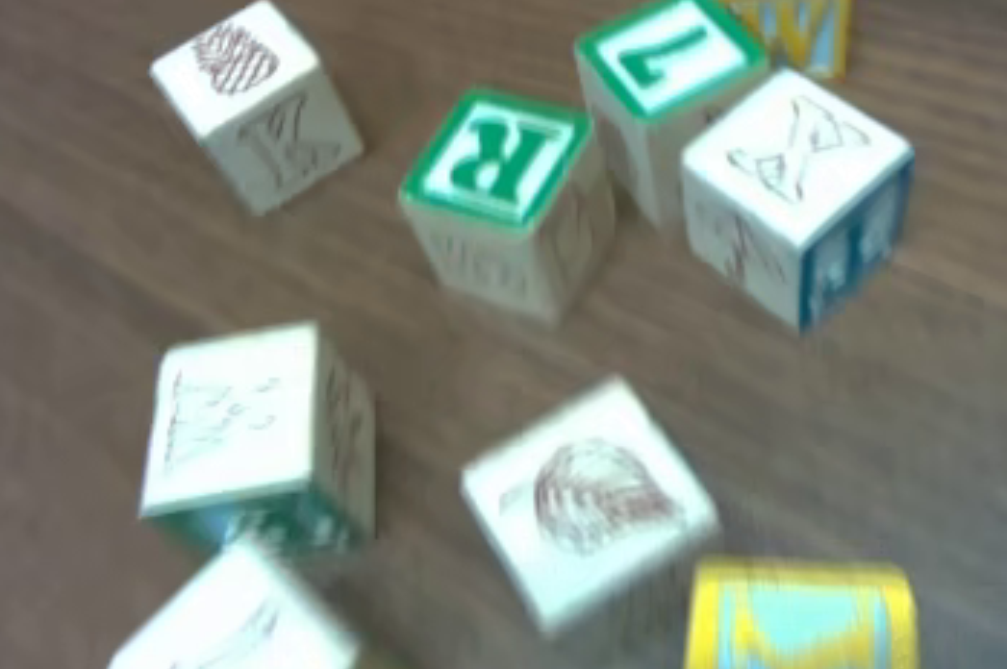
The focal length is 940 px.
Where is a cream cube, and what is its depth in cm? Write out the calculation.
Position in the image: (587, 494)
Edges: (508, 575), (691, 471)
Span in the image = √((691 - 508)² + (575 - 471)²) = 210 px
True span ≈ 3.1 cm
Distance = focal length × true span / span in the image = 940 × 3.1 / 210 = 13.9 cm
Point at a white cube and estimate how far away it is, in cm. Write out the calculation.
Position in the image: (246, 82)
Edges: (201, 143), (321, 68)
Span in the image = √((321 - 201)² + (143 - 68)²) = 142 px
True span ≈ 2.9 cm
Distance = focal length × true span / span in the image = 940 × 2.9 / 142 = 19.2 cm
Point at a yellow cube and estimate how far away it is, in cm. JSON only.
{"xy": [803, 653], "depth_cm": 12.0}
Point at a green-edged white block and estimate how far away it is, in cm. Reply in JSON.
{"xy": [264, 422], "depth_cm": 15.3}
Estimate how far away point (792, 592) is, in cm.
12.6
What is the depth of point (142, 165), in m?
0.233
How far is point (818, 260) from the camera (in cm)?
16.3
